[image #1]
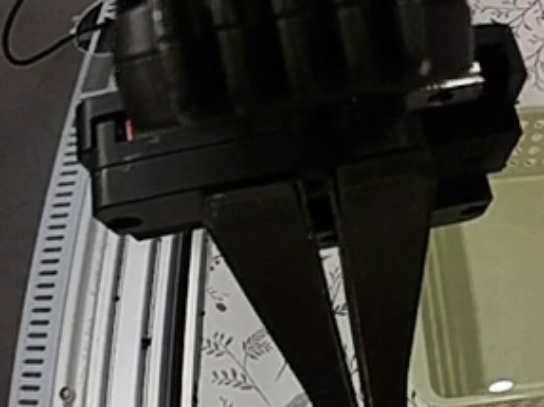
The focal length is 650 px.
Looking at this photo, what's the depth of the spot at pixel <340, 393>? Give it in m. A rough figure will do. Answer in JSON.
{"estimate_m": 0.12}

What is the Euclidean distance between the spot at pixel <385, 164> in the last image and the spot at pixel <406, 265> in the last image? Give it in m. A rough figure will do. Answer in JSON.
{"estimate_m": 0.02}

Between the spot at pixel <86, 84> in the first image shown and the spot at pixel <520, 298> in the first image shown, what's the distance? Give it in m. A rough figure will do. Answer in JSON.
{"estimate_m": 0.46}

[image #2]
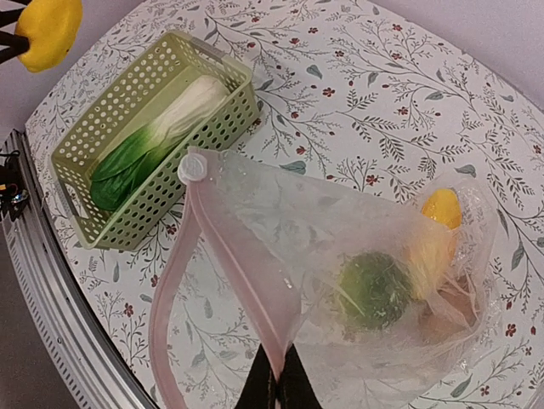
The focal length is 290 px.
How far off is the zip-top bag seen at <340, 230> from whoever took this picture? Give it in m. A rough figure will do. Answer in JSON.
{"estimate_m": 0.31}

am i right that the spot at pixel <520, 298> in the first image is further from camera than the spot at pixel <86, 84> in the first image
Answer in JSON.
{"estimate": false}

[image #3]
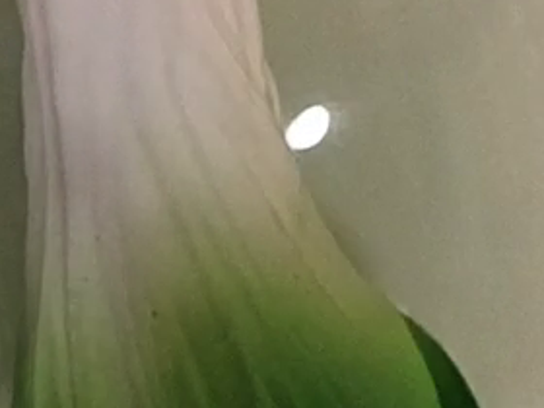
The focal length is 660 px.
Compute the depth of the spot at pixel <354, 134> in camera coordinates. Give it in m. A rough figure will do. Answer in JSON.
{"estimate_m": 0.15}

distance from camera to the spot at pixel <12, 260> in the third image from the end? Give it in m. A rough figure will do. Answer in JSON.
{"estimate_m": 0.54}

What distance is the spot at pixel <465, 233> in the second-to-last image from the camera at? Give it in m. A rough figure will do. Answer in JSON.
{"estimate_m": 0.29}

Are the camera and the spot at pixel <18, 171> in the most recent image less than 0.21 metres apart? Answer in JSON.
{"estimate": true}

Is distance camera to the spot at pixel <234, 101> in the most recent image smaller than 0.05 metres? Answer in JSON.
{"estimate": false}

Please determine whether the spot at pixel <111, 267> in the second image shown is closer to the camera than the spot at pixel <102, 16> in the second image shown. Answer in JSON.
{"estimate": true}

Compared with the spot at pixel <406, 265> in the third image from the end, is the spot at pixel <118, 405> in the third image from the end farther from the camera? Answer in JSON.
{"estimate": true}

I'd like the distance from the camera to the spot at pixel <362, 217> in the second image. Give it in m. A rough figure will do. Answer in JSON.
{"estimate_m": 0.32}

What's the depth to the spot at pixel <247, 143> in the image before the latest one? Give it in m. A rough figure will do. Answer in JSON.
{"estimate_m": 0.38}

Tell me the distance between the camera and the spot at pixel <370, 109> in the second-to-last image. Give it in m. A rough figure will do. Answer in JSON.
{"estimate_m": 0.36}

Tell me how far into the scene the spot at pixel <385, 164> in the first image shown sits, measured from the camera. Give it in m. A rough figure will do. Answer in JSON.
{"estimate_m": 0.12}

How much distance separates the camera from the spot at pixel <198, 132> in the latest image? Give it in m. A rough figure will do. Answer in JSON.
{"estimate_m": 0.10}

